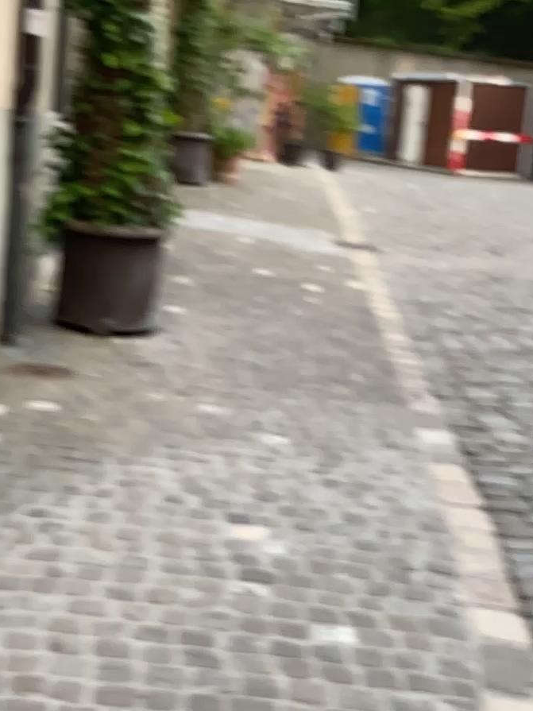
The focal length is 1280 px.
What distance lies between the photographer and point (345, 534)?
12.8 feet

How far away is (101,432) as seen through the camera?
461cm

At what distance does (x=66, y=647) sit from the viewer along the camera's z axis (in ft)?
9.74

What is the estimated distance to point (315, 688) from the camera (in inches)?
115

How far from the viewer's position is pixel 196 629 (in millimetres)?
3149
